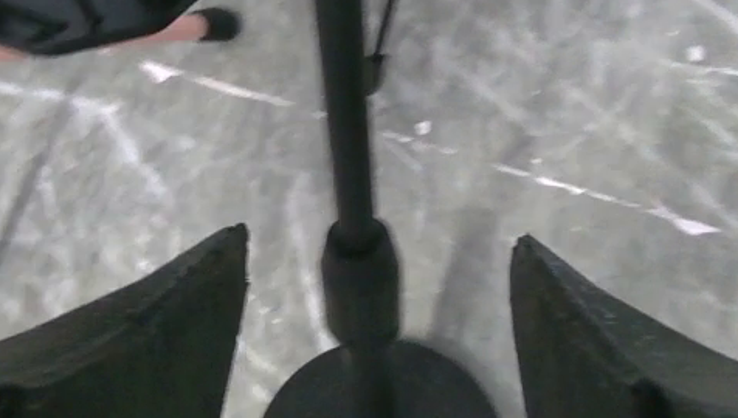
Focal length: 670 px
- Does the surface at (524, 87) or the pole seen at (338, 71) sit farther from the camera?
- The surface at (524, 87).
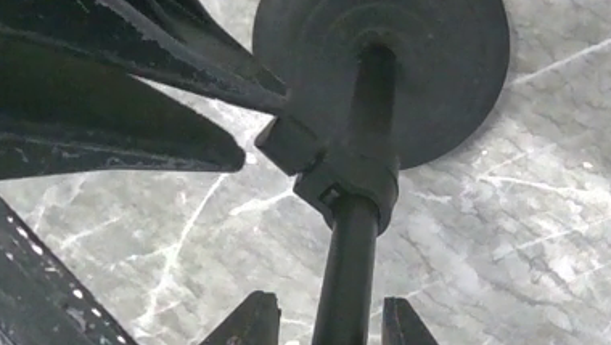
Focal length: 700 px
- Does the surface at (343, 299) or the surface at (89, 235) sit farther from the camera?
- The surface at (89, 235).
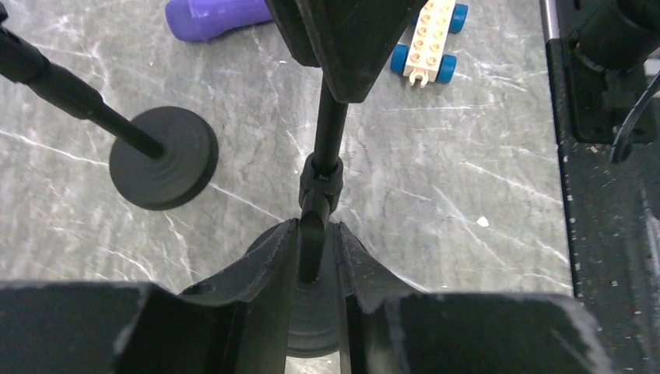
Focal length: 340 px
- Does the counter seen at (467, 156) or the joint seen at (321, 183) sit farther from the camera?
- The counter.
